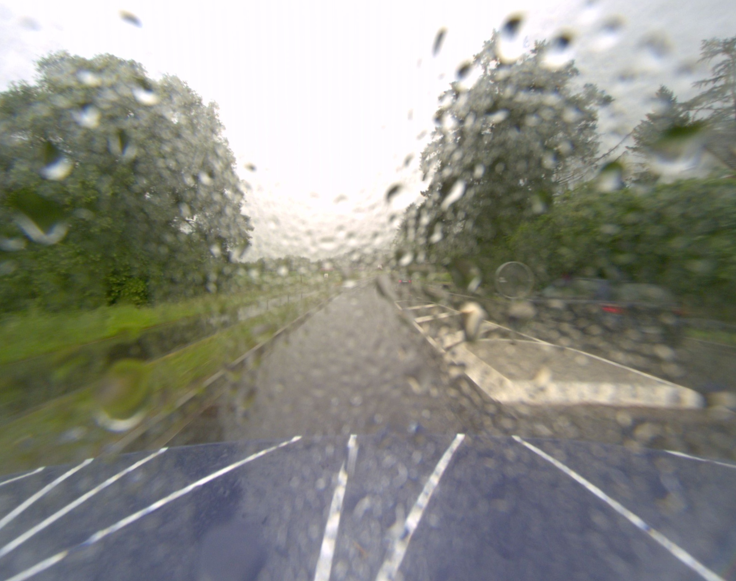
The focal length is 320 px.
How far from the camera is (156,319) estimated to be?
10.7 m

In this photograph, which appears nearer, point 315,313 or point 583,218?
point 315,313

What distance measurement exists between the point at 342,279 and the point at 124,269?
107 feet

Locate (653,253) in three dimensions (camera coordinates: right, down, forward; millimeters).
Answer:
(9693, -1278, 11264)

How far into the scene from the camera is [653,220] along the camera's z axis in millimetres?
11207

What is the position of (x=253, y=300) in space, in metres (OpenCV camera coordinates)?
(-6.62, 0.57, 17.85)

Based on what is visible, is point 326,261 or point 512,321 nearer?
point 512,321

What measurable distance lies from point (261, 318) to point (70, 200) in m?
15.6

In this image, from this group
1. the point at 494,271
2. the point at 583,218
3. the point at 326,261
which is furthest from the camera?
the point at 326,261

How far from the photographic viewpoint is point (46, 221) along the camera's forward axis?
54.3ft

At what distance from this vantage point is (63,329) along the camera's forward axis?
7.82 metres

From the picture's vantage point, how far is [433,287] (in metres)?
30.8

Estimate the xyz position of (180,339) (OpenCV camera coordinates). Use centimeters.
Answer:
(-1343, 343, 2203)

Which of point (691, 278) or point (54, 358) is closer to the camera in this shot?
point (54, 358)

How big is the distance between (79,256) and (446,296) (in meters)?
25.2

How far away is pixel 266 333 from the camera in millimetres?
8003

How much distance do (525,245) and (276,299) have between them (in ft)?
52.5

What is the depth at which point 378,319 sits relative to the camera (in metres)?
11.2

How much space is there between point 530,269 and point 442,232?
59.1 ft

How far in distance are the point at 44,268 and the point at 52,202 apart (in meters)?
3.75

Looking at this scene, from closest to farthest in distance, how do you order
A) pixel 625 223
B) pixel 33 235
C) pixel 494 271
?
pixel 625 223
pixel 33 235
pixel 494 271

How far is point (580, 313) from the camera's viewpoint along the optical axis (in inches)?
279

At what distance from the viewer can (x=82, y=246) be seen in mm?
17719
